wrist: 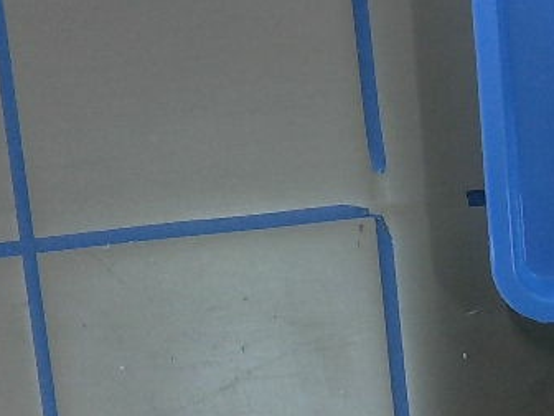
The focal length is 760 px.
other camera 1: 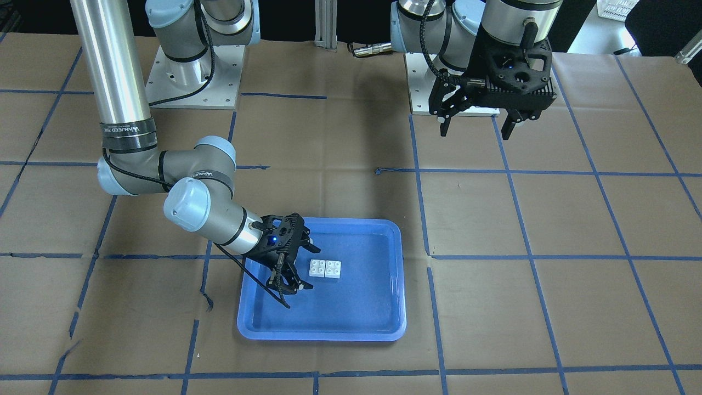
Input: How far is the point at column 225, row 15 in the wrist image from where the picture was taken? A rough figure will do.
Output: approx. 51 centimeters
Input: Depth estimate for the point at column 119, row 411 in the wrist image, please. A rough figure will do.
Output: approx. 53 centimeters
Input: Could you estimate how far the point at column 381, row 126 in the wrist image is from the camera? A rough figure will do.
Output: approx. 50 centimeters
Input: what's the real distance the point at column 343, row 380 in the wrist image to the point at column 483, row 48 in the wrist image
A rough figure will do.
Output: approx. 23 centimeters
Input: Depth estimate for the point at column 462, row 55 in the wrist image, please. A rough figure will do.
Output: approx. 48 centimeters
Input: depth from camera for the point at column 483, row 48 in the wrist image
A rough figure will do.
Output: approx. 45 centimeters
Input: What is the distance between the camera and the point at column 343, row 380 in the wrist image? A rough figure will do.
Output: approx. 51 centimeters
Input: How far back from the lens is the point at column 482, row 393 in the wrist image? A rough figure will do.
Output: approx. 49 centimeters
